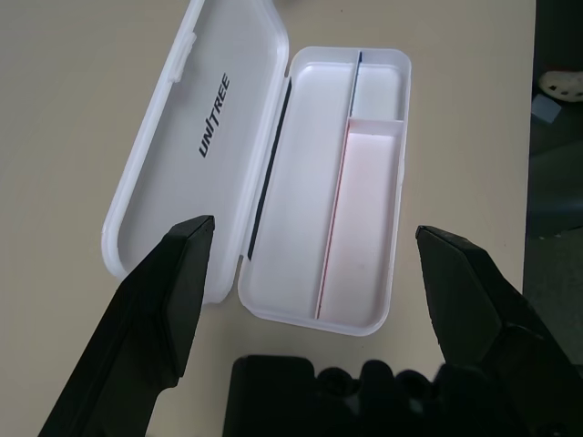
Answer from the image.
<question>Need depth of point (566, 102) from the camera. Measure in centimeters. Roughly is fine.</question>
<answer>105</answer>
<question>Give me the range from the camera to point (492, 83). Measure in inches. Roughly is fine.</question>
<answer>10</answer>
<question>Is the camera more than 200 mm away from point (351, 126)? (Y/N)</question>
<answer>Y.</answer>
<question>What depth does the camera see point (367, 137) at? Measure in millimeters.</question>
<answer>243</answer>
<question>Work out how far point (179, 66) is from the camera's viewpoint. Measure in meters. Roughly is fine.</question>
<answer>0.16</answer>
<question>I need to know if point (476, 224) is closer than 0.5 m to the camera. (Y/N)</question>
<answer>Y.</answer>
